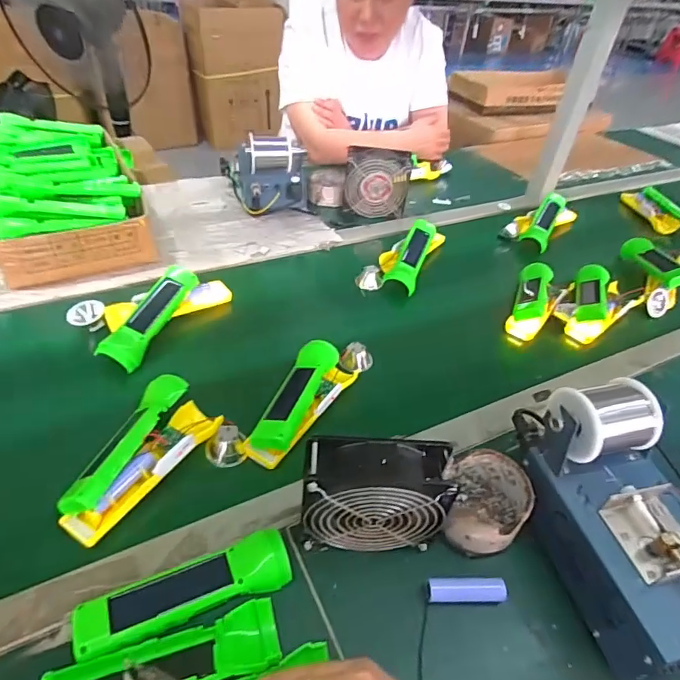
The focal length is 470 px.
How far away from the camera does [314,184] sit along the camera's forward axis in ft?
3.092

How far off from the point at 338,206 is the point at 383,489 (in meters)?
0.682

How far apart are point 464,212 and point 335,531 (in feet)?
2.534

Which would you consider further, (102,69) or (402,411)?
(102,69)

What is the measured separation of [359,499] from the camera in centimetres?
36.3

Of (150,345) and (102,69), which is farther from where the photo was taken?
(102,69)

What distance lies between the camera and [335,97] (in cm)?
111.0

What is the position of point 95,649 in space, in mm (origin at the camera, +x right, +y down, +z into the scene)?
(-177, 224, 338)

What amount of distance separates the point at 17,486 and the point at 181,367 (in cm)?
27.1

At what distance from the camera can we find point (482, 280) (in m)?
0.863

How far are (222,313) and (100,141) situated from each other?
48.9 cm

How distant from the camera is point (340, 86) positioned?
110.2 centimetres

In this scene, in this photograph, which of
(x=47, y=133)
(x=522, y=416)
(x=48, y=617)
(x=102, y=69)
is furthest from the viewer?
(x=102, y=69)

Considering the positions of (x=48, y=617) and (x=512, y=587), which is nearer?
(x=48, y=617)

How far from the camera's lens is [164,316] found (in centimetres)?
60.8

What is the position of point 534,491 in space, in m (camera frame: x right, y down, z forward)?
(0.177, 0.138, 0.426)

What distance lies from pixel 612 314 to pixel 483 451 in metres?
0.391

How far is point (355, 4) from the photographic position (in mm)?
1011

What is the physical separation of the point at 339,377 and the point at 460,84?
130.2cm

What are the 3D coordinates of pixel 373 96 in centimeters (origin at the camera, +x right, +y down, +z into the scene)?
(8.1, -58.8, 113.3)

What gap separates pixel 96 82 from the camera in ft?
4.510

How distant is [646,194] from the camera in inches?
40.36

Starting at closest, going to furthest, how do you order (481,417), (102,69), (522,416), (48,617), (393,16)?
(48,617)
(522,416)
(481,417)
(393,16)
(102,69)
